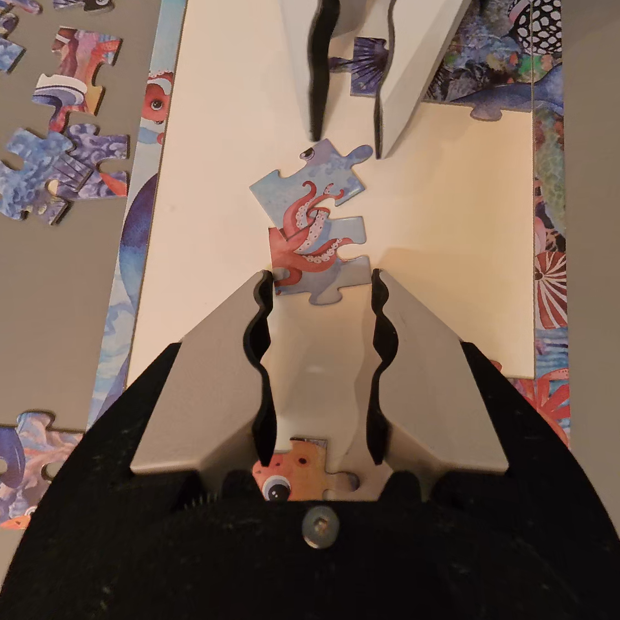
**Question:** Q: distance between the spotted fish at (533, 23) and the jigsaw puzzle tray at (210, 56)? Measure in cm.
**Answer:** about 17.4 centimetres

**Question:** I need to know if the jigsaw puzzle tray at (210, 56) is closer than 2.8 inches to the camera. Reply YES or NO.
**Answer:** NO

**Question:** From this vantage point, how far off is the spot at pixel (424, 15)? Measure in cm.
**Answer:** about 10.6 centimetres

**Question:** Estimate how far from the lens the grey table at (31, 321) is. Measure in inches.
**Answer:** about 6.2 inches

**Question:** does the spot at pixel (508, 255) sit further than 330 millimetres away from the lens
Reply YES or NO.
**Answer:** NO

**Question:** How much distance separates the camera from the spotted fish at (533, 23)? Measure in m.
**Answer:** about 0.164 metres

